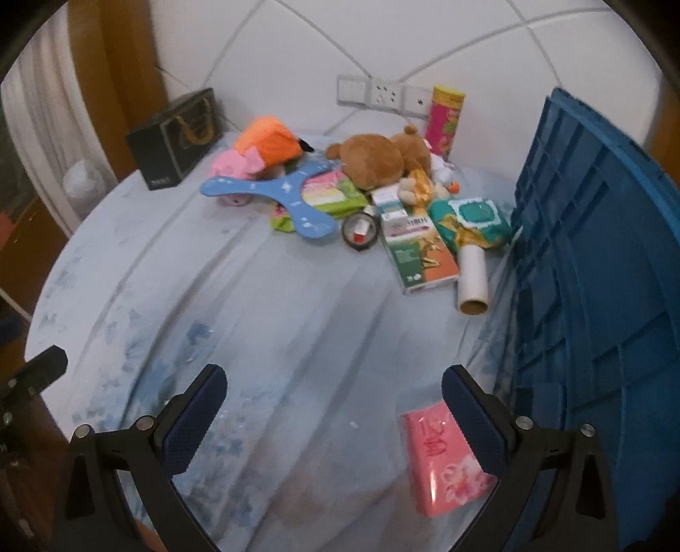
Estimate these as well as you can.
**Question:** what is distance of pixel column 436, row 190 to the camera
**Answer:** About 40.1 centimetres.

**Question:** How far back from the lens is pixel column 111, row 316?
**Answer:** About 32.7 centimetres.

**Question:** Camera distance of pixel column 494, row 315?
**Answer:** About 32.0 centimetres.

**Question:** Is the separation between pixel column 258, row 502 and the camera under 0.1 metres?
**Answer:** No.

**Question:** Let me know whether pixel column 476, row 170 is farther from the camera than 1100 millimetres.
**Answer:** No.

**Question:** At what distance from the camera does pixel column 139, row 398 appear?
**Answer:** About 26.0 centimetres.

